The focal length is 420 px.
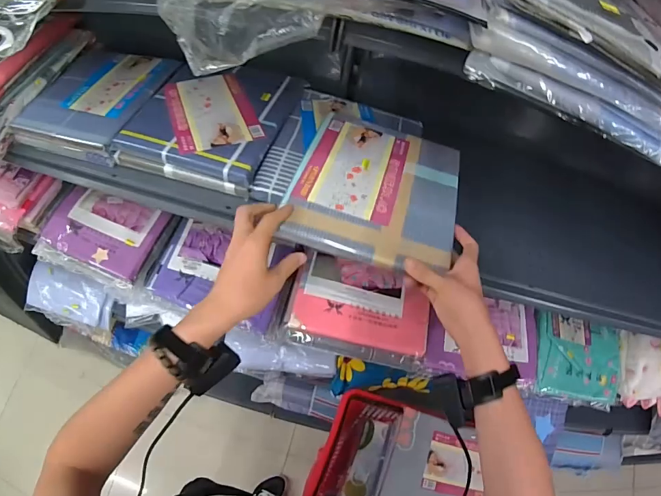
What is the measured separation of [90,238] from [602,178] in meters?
1.104

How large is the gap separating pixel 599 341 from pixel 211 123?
1022 millimetres

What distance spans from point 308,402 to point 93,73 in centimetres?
120.2

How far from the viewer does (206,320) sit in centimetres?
43.5

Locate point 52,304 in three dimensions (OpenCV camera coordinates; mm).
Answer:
(-882, 194, 1123)

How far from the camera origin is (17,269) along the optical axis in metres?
1.093

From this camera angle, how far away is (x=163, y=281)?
825 millimetres

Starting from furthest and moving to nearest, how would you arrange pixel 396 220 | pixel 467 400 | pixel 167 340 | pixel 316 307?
pixel 316 307 > pixel 396 220 > pixel 467 400 > pixel 167 340

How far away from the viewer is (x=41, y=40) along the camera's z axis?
63.0cm

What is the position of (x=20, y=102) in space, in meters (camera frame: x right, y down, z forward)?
(-0.589, -0.274, 0.605)

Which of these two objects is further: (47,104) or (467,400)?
(47,104)

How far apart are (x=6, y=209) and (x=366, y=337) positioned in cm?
88.5

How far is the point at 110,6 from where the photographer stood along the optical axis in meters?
0.372

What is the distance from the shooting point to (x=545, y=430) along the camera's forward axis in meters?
1.013

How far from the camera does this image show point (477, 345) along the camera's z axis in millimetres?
464

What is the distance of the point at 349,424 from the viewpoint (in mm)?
1082

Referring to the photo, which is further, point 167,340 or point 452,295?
point 452,295

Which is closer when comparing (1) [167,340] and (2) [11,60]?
(1) [167,340]

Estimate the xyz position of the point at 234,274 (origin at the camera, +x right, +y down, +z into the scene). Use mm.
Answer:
(-107, 30, 464)

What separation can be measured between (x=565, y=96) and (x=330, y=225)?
32.9 centimetres

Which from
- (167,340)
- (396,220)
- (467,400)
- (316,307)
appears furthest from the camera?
(316,307)

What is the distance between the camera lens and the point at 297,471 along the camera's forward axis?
56.75 inches

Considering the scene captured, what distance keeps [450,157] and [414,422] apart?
0.562 m
